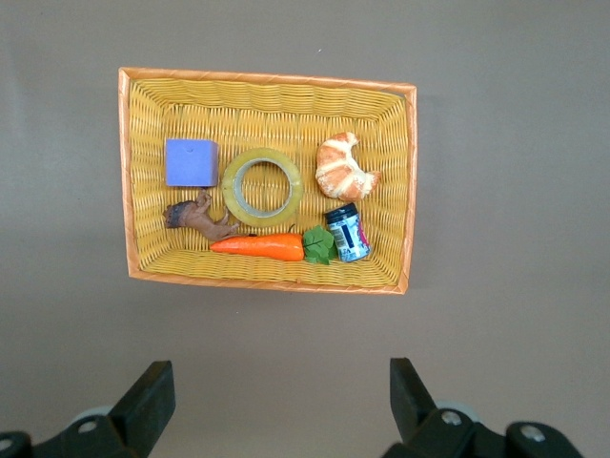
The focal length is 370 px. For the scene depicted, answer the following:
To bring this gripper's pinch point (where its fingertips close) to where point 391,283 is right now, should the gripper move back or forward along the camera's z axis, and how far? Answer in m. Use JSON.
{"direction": "forward", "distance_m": 0.363}

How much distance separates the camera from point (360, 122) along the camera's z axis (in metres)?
0.546

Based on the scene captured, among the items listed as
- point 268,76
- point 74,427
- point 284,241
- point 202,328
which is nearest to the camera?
point 74,427

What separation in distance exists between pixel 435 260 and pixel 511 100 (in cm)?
26.4

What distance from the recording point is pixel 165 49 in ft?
1.757

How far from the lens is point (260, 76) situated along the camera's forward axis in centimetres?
47.7

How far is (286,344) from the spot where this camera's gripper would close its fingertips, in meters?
0.444

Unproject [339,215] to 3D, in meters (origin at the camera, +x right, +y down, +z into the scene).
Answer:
(0.046, -0.022, 0.525)

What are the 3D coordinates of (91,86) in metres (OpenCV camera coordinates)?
(-0.319, -0.214, 0.541)

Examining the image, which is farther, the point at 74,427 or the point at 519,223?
the point at 519,223

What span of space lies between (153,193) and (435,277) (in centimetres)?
44.4

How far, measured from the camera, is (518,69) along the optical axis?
539 millimetres

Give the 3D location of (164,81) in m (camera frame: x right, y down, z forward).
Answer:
(-0.188, -0.196, 0.483)

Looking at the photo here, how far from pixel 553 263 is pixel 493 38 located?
35.4 centimetres

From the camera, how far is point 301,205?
55.9 cm

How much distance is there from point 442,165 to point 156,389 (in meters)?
0.520

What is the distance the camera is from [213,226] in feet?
1.780

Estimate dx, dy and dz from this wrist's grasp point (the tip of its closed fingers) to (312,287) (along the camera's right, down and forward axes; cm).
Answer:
(1.7, 2.0, 35.3)

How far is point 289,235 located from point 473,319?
32.4 cm

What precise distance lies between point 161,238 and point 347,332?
0.322 meters

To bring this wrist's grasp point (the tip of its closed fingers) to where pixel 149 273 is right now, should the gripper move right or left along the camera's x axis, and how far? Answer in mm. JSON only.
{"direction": "left", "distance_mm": 209}

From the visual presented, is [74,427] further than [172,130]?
No

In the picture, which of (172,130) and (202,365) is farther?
(202,365)

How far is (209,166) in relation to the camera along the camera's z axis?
0.498 m

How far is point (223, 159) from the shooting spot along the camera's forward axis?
55.0cm

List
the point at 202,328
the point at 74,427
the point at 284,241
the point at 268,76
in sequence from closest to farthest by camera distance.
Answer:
the point at 74,427
the point at 268,76
the point at 284,241
the point at 202,328

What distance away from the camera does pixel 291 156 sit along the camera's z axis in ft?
1.806
